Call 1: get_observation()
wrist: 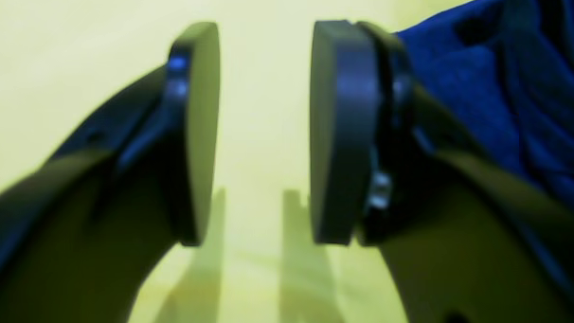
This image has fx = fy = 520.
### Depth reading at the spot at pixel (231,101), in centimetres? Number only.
20.4

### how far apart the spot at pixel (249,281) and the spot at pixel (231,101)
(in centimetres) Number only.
6.8

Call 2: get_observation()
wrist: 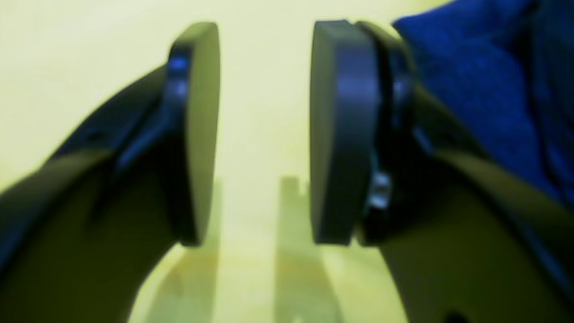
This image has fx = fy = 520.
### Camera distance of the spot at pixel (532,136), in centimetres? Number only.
18.6

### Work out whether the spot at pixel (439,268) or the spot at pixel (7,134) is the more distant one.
spot at pixel (7,134)

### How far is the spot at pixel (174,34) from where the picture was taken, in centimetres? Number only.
20.3

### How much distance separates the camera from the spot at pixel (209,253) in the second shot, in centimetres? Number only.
19.2

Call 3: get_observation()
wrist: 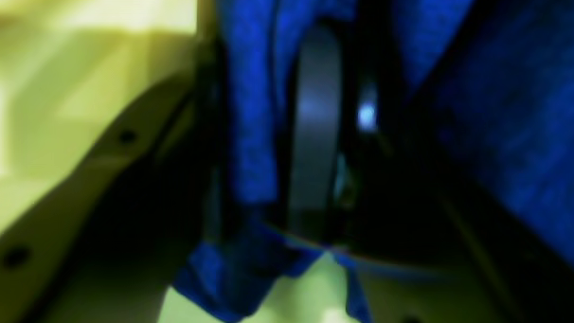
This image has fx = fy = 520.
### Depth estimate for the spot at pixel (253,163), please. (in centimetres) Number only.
10.0

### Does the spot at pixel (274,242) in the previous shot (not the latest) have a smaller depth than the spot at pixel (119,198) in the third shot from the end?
no

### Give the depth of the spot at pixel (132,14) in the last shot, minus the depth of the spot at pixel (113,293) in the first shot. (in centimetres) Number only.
2.7

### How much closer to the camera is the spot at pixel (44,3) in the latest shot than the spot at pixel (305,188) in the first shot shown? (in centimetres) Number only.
9.3

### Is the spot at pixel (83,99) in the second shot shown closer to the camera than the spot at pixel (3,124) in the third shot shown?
no

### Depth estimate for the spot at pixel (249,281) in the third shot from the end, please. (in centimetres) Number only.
19.3

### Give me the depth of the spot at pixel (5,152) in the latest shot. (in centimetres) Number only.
11.5

